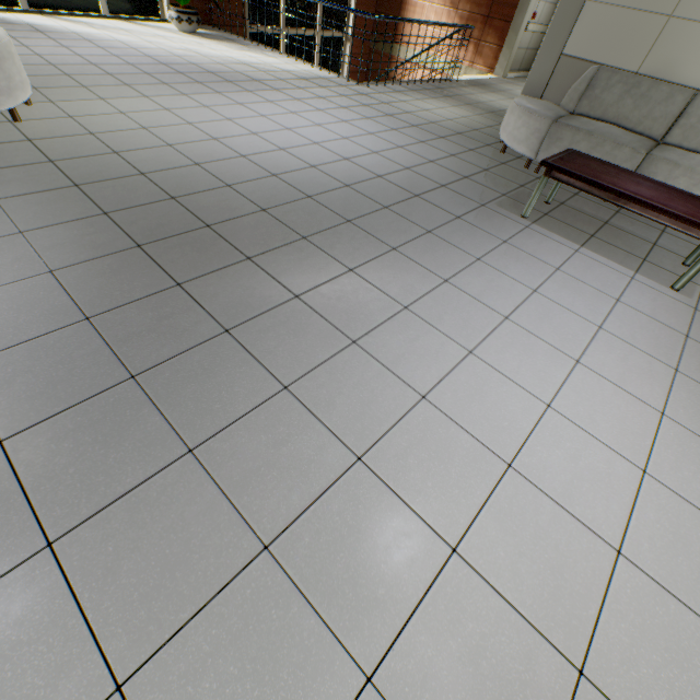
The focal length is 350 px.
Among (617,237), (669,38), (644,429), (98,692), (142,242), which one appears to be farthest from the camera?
(669,38)

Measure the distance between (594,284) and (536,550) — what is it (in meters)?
2.35

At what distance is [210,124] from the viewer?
4023 millimetres

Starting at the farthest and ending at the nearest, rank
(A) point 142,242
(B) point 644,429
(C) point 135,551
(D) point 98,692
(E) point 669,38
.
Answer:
(E) point 669,38 → (A) point 142,242 → (B) point 644,429 → (C) point 135,551 → (D) point 98,692

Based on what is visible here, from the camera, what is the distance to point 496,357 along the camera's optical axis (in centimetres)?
211

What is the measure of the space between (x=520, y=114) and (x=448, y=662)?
557cm

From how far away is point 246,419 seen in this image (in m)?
1.58

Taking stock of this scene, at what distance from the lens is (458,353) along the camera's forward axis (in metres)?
2.08

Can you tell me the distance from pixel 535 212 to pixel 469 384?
2742 mm

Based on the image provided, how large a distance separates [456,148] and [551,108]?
118cm

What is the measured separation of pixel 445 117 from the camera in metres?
5.88

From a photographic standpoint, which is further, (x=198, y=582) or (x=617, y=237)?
(x=617, y=237)

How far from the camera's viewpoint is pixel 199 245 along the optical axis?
2.42m

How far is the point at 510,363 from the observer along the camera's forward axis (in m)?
2.09

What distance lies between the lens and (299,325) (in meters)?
2.04

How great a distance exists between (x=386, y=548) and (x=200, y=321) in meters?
1.47

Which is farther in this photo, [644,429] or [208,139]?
[208,139]

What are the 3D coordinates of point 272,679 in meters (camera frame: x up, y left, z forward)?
(-0.97, 0.23, 1.03)

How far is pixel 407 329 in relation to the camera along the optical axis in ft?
7.06

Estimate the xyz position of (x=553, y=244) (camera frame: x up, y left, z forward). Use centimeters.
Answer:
(98, -190, 326)

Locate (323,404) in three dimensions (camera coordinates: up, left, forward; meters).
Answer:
(-0.26, 0.13, 1.70)

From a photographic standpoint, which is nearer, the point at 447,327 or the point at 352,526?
the point at 352,526

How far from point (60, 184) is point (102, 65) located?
3804 mm
